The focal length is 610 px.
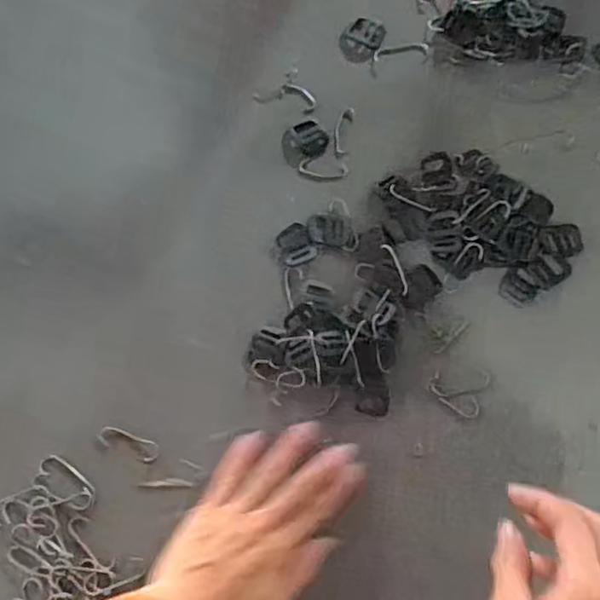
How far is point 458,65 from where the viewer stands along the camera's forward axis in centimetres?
51.5

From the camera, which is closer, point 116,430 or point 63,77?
point 116,430

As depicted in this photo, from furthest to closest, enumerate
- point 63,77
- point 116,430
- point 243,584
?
point 63,77 → point 116,430 → point 243,584

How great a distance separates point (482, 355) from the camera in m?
0.456

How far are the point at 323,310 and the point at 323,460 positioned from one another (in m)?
0.108

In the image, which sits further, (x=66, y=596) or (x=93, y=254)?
(x=93, y=254)

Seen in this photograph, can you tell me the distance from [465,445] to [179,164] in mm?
309

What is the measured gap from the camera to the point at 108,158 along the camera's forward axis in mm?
488

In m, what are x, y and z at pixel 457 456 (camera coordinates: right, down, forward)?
(0.114, 0.113, 0.442)

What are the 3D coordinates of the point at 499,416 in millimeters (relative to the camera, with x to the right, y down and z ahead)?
(146, 85, 448)

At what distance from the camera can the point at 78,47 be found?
497 millimetres

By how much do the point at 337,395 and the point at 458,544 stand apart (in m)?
0.132

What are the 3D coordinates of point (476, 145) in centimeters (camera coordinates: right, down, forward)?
(14.4, -12.6, 49.9)

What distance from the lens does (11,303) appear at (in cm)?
45.1

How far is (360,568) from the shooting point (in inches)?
16.56

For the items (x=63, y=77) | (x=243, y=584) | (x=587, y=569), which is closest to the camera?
(x=587, y=569)

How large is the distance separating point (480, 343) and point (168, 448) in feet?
0.793

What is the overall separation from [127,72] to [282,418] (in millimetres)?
306

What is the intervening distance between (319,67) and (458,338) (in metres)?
0.251

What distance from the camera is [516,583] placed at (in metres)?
0.320

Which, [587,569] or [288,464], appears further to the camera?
[288,464]

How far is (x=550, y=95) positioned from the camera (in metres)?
0.507

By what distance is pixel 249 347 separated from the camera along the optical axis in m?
0.454
